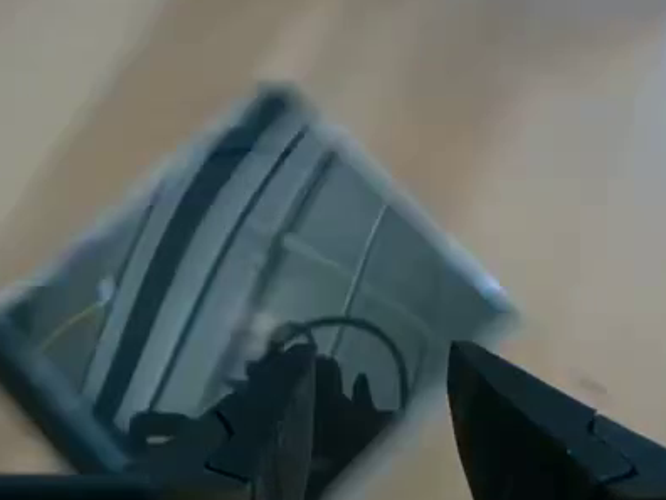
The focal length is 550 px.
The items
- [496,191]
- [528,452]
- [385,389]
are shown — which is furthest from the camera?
[496,191]

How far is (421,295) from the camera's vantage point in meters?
0.198

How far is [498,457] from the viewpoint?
8.0 centimetres

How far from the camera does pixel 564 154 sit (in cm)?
22.3

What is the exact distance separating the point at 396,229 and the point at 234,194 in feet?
0.200

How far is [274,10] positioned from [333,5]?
2.4 cm

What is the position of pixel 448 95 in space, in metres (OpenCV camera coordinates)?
(0.046, -0.062, 0.223)

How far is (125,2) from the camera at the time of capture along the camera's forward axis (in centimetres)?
21.6

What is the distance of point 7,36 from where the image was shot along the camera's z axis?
20.7cm

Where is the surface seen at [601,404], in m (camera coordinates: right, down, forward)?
(0.098, 0.057, 0.200)

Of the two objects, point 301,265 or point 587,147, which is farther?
point 587,147

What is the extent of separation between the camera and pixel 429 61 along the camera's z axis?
0.226 m

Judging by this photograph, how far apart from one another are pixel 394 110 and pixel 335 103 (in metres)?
0.024

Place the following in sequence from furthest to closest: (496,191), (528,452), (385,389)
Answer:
(496,191), (385,389), (528,452)

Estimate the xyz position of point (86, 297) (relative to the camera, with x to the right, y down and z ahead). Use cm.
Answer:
(-8.5, 1.6, 18.5)

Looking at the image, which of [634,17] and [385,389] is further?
[634,17]

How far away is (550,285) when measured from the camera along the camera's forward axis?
0.209 metres

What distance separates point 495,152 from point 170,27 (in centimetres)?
13.7

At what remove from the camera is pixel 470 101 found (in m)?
0.223

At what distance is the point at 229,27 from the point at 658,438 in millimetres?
226

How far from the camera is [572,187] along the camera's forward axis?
220 millimetres

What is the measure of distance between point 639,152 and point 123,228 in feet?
0.675

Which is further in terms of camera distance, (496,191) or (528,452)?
(496,191)
